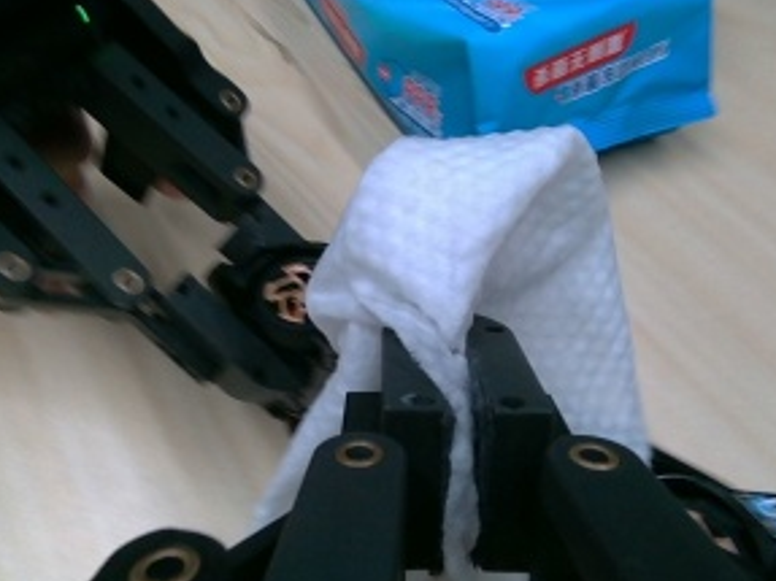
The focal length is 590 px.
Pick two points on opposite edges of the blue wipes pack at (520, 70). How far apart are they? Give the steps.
Actual span ≈ 14.5 cm
Edge pixels: (358, 70), (709, 70)
Span in the image = 709 − 358 = 351 px
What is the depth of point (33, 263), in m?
0.126
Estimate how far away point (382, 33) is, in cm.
23.6
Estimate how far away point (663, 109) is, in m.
0.235
